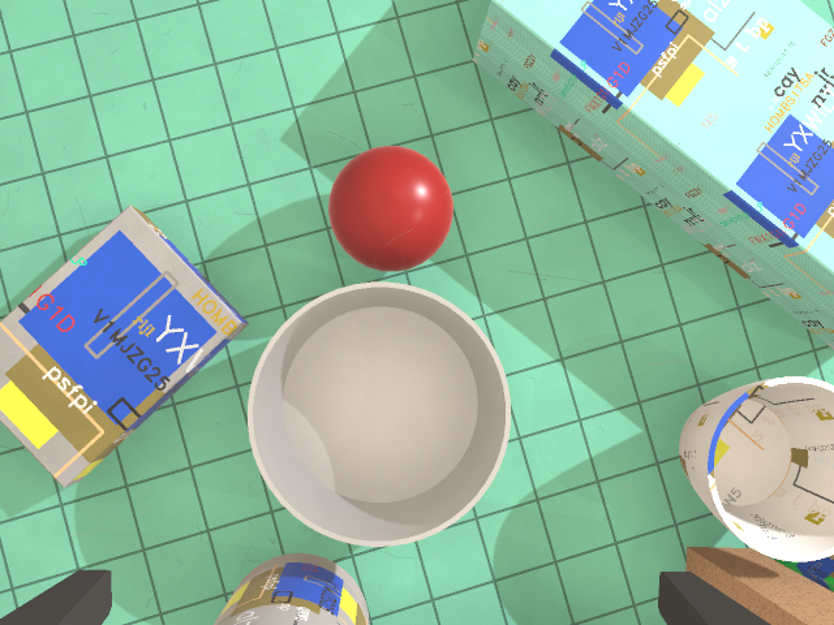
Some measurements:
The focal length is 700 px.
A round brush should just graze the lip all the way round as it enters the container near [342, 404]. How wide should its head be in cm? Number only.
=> 10.5
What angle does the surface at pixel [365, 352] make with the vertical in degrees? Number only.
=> 90
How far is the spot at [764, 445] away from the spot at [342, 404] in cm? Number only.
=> 20.7
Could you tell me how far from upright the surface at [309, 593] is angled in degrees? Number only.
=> 0
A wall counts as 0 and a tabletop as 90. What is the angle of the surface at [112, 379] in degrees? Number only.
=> 90
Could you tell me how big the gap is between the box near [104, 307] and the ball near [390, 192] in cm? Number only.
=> 5.8
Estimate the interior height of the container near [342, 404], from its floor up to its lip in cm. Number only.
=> 4.8
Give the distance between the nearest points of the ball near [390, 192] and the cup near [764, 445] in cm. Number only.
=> 14.0
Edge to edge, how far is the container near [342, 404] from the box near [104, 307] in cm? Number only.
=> 2.3
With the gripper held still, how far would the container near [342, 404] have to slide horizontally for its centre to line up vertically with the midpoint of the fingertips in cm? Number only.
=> 1.5
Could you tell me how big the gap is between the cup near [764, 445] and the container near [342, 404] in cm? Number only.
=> 8.3
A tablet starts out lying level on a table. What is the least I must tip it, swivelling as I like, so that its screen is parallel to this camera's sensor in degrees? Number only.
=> 4
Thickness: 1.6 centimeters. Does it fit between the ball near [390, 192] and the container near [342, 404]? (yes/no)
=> no
